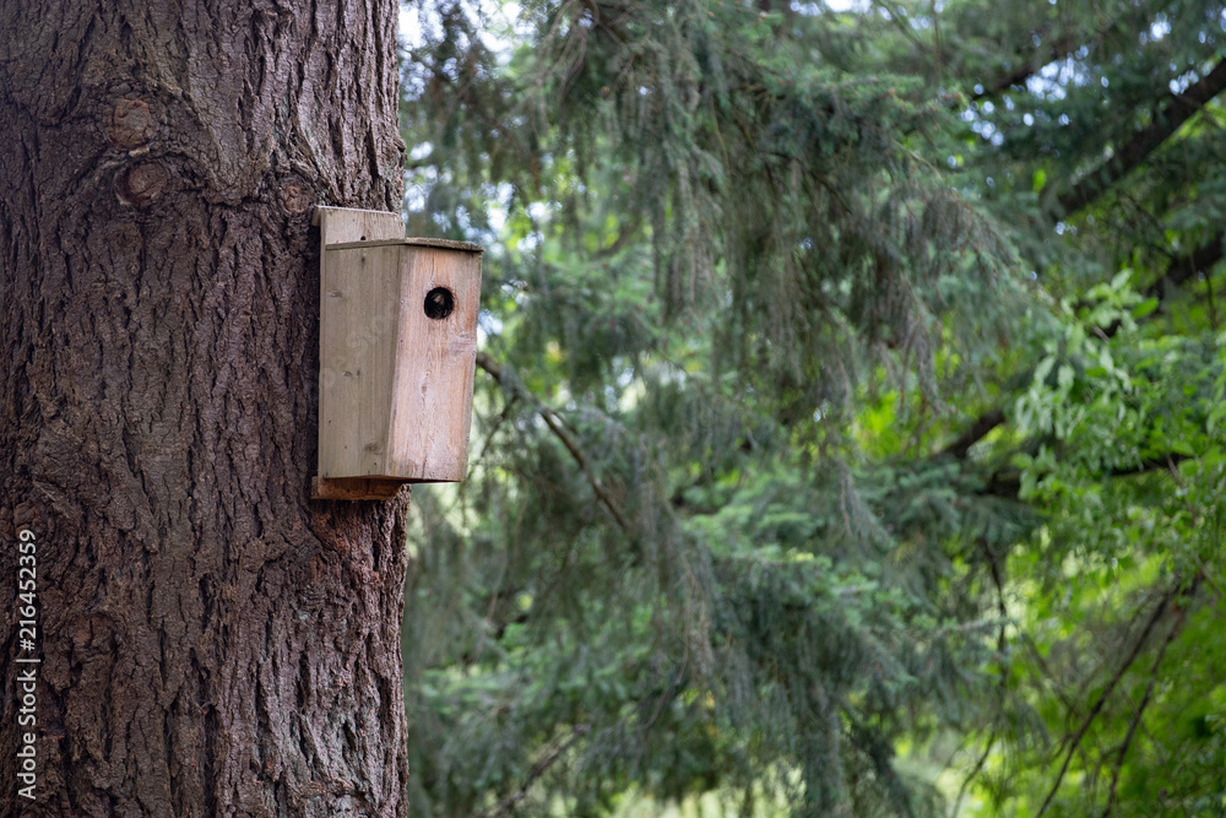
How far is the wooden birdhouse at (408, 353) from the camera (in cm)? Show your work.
Endpoints: (387, 212), (387, 498)
True size ≈ 33.3 cm
Apparent size = 498 - 212 = 286 px
Focal length ≈ 5270 px
Depth = focal length × true size / apparent size = 5270 × 33.3 / 286 = 613.6 cm
